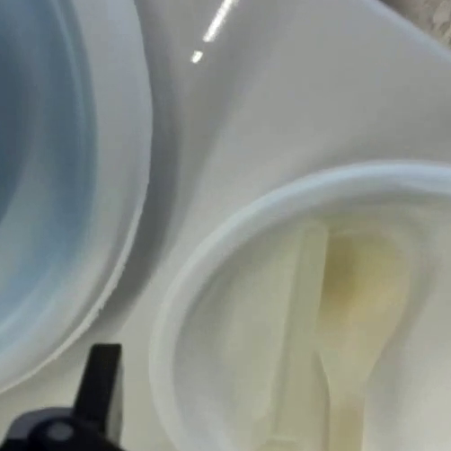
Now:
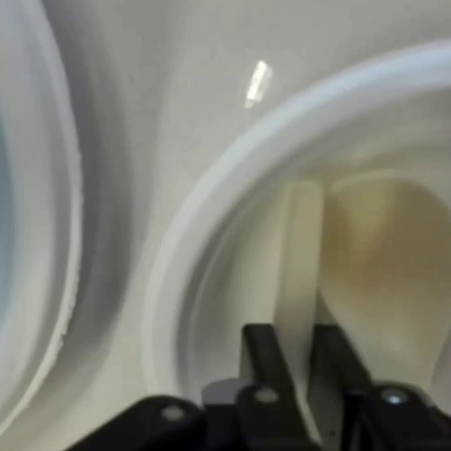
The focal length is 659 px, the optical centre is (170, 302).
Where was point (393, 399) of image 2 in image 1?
on the gripper
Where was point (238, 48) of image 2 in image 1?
[278, 122]
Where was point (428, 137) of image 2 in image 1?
[399, 213]
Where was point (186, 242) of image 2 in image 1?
[212, 257]
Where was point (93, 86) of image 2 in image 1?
[162, 126]
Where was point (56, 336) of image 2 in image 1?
[94, 311]
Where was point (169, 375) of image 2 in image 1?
[173, 352]
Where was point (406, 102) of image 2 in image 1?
[390, 188]
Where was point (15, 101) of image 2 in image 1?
[110, 135]
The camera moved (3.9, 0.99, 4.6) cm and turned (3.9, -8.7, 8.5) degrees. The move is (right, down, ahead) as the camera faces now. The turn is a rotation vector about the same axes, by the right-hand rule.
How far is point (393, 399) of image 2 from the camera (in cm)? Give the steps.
Same point in image 1: it moves with the camera, so can't triangulate
Estimated depth ~ 12.8 cm
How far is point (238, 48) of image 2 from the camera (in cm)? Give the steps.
Same point in image 1: (278, 122)
Lens distortion: small
Corrected for the turn = (278, 122) rotated by (-3.9, 8.7, -8.5) degrees = (356, 142)
Parallax in x = 356 - 238 = 118 px
Pixels from centre = 356 - 170 = 186 px
Depth = (focal length * move right - pixels from centre * move ahead) / parallax = (659 * 3.9 - 186 * 4.6) / 118 = (2570.1 - 855.6) / 118 = 1714.5 / 118 = 14.5 cm
